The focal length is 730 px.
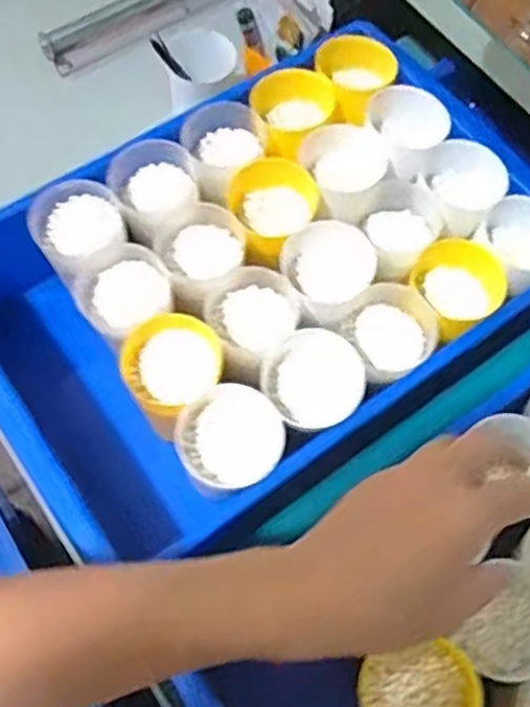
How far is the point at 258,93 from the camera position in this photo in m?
0.569

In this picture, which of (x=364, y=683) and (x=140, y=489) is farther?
(x=140, y=489)

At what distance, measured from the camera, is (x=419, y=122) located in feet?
1.917

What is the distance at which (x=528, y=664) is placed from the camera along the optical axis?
0.426 metres

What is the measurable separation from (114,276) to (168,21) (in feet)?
1.421

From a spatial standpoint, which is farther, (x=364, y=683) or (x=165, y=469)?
(x=165, y=469)

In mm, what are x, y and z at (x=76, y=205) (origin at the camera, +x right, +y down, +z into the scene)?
(-136, -107, 525)

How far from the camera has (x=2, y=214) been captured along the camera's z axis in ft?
1.647

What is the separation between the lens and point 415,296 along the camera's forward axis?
0.511 meters

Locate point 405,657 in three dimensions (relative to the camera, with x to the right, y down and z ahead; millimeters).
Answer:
(80, 173, 415)

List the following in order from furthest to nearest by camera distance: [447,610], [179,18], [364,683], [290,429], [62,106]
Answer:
1. [62,106]
2. [179,18]
3. [290,429]
4. [364,683]
5. [447,610]

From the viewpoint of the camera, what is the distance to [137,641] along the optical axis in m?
0.275

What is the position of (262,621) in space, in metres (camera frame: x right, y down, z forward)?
(-0.001, 0.105, 0.286)

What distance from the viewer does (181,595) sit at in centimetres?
28.3

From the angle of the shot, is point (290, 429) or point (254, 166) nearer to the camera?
point (290, 429)

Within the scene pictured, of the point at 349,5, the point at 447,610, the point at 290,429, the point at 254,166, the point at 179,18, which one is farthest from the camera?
the point at 179,18

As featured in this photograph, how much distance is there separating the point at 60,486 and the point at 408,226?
13.92 inches

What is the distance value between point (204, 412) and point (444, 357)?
0.526ft

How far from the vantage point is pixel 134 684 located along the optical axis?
28.8cm

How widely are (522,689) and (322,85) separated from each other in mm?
449

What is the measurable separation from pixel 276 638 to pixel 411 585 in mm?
59

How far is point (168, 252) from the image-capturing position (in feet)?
1.742

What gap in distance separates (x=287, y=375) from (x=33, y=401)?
219 mm
